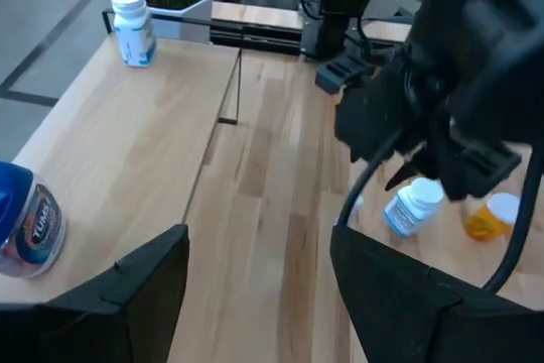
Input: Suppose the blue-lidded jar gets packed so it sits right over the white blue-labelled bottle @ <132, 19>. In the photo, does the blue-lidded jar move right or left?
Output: right
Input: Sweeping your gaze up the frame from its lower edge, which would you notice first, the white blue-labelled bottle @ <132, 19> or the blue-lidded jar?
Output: the blue-lidded jar
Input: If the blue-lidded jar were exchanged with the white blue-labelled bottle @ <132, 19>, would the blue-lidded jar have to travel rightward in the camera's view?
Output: yes
